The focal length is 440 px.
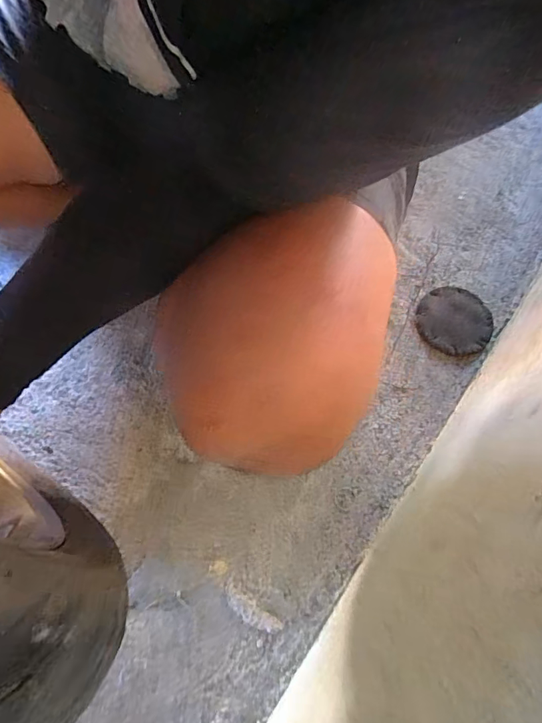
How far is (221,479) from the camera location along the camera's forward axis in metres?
0.596

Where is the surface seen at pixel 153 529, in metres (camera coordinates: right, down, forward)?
(-0.154, 0.220, 0.572)

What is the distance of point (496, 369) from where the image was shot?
0.565 m

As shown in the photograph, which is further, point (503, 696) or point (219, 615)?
point (219, 615)

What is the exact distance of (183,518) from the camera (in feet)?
1.895

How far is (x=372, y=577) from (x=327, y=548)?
125mm

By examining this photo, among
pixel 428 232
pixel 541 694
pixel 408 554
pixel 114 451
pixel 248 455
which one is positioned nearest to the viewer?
pixel 541 694

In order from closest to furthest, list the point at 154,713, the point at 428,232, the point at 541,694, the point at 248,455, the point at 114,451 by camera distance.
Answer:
1. the point at 541,694
2. the point at 248,455
3. the point at 154,713
4. the point at 114,451
5. the point at 428,232

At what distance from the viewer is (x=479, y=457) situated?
40.3cm

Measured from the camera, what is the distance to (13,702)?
0.188 metres

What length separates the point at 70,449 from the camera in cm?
60.6

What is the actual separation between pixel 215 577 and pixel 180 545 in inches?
2.35

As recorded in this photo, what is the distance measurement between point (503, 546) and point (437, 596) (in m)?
0.062

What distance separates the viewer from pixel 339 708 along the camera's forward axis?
1.087ft

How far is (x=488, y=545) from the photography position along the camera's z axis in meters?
0.292

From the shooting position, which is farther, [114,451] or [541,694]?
[114,451]

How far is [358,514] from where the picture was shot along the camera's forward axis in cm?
59.1

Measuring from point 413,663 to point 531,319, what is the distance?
1.483 feet

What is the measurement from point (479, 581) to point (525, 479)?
79mm

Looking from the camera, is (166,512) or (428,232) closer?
(166,512)

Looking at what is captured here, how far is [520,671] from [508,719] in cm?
2.0

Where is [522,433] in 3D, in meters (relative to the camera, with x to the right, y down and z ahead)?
(0.204, 0.059, 0.355)

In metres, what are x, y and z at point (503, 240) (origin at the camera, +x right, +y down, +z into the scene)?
(0.406, -0.211, 0.763)
